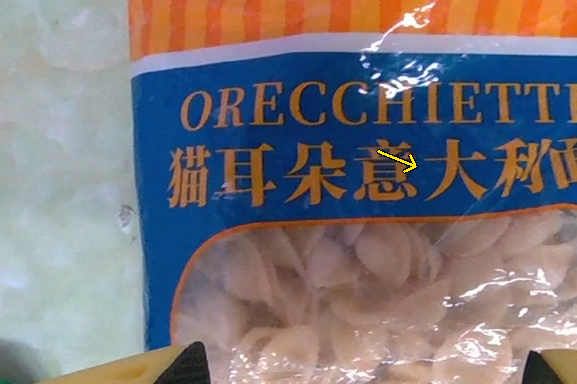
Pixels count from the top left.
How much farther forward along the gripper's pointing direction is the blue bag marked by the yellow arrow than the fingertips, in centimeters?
5.6 centimeters
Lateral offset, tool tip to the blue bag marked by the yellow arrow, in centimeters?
1.2 centimeters to the right
